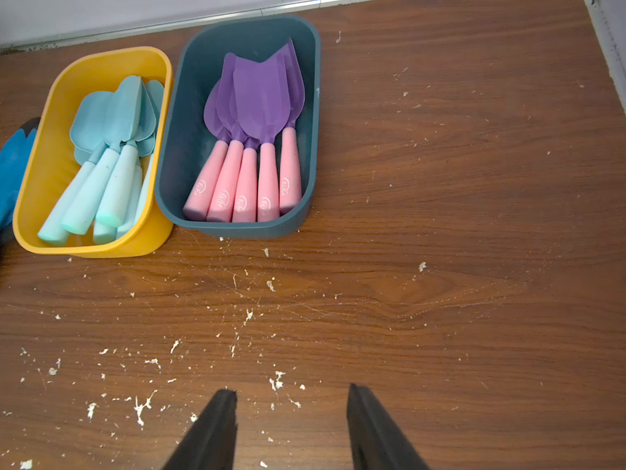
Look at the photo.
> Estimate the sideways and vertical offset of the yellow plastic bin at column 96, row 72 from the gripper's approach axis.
24.6 centimetres left, 11.8 centimetres up
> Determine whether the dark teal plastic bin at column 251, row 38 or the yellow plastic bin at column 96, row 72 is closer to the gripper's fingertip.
The dark teal plastic bin
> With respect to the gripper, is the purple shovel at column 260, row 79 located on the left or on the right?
Left
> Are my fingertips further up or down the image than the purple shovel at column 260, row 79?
Down
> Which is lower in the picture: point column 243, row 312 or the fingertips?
The fingertips
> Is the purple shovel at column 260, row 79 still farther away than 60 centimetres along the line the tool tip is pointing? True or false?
False
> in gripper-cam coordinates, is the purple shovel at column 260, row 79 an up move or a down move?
Up
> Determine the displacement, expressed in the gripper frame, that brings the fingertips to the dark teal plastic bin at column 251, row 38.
4.2 centimetres left, 15.2 centimetres up, 35.1 centimetres forward
